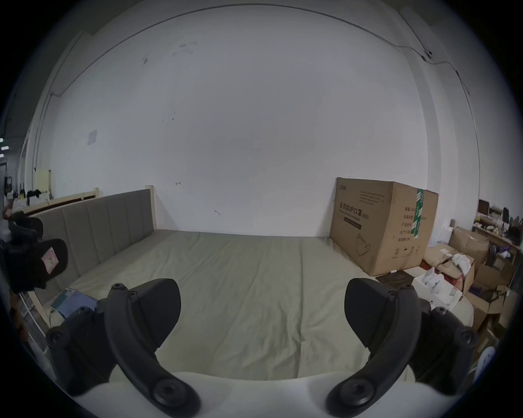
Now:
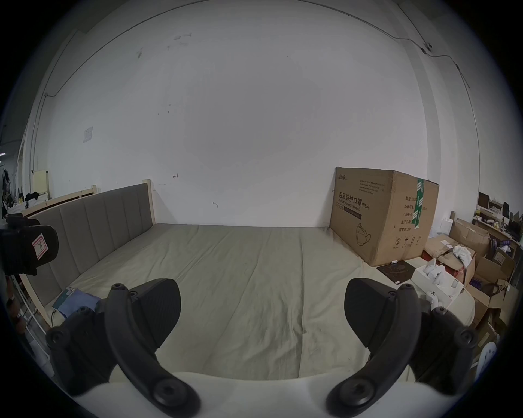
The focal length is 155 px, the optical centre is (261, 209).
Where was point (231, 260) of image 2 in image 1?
[232, 268]
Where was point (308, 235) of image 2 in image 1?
[308, 245]
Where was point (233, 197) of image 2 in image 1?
[234, 205]
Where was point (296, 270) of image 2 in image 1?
[296, 279]
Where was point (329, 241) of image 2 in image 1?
[329, 251]
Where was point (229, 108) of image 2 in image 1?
[233, 118]
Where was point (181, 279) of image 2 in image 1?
[182, 285]
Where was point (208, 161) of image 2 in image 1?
[211, 169]
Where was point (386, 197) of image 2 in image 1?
[386, 207]
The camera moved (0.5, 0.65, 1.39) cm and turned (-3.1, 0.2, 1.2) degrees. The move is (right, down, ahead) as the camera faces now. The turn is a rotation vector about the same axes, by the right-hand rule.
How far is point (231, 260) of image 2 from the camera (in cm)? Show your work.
Same point in image 1: (232, 268)
Lens distortion: small
Without the rotation = (232, 268) rotated by (3.1, -0.2, -1.2) degrees = (233, 259)
Shift in x = 233 - 231 = 2 px, too small to triangulate
Depth ~ 71.4 cm
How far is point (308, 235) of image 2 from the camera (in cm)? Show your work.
Same point in image 1: (308, 245)
Lens distortion: small
Without the rotation = (308, 245) rotated by (3.1, -0.2, -1.2) degrees = (308, 235)
Shift in x = 308 - 308 = 0 px, too small to triangulate
Depth ~ 103.3 cm
